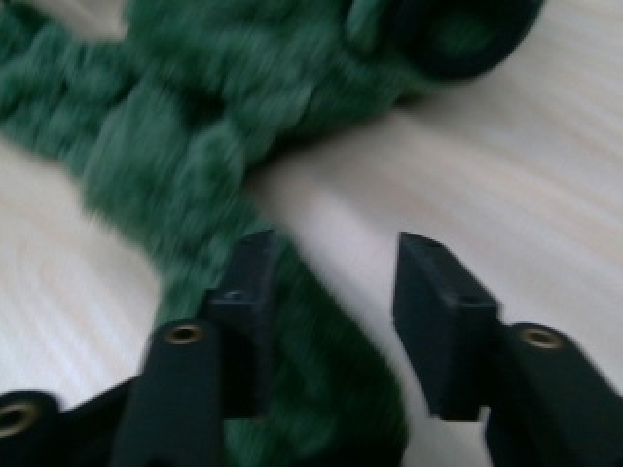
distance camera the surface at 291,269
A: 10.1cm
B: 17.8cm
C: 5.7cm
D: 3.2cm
A
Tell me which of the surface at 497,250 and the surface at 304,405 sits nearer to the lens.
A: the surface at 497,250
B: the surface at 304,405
B
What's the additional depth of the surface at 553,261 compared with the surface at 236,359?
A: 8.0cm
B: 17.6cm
A
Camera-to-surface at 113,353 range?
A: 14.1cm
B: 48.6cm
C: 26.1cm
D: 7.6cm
A
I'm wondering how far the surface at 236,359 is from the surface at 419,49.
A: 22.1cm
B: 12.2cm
B
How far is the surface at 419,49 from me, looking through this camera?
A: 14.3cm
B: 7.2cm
A
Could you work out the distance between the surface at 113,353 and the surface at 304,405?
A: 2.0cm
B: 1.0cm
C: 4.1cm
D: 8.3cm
D
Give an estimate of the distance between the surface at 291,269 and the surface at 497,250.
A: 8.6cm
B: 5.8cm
A
